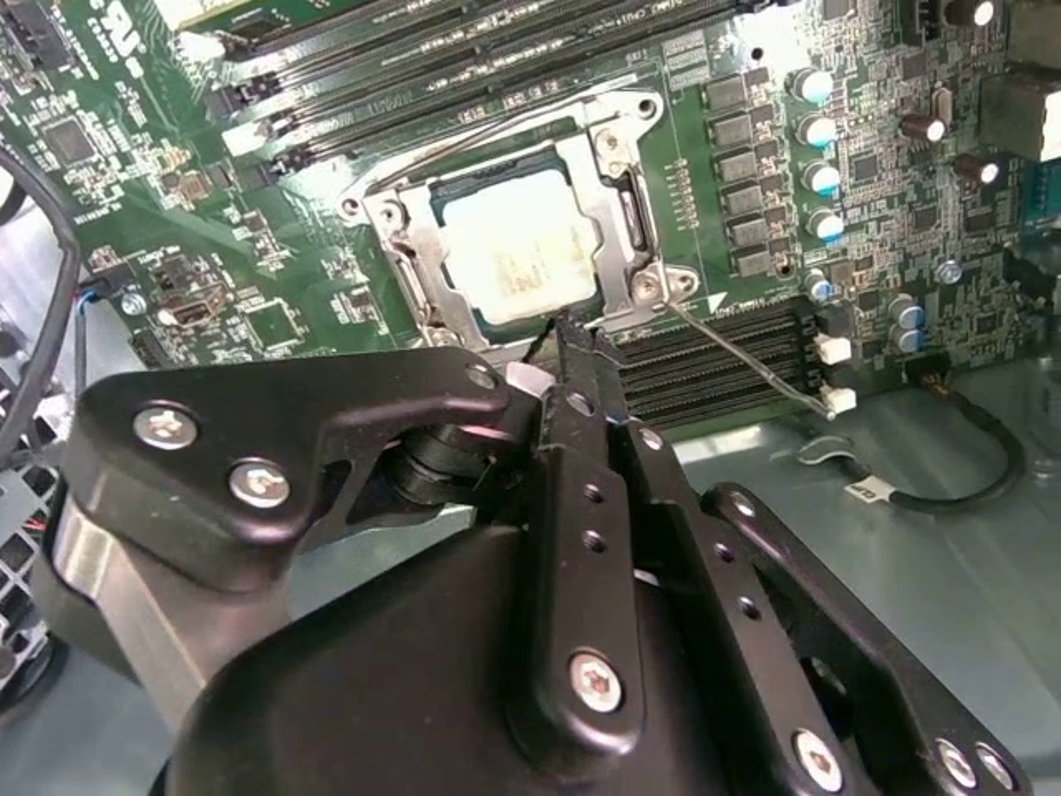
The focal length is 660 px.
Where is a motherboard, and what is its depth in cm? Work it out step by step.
Location: (295, 178)
Edge pixels: (73, 213), (1050, 213)
Apparent size = 1050 - 73 = 977 px
Actual size ≈ 30.3 cm
Distance = focal length * actual size / apparent size = 660 * 30.3 / 977 = 20.5 cm
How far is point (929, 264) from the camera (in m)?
0.209
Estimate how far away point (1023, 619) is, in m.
0.159
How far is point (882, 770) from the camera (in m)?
0.080
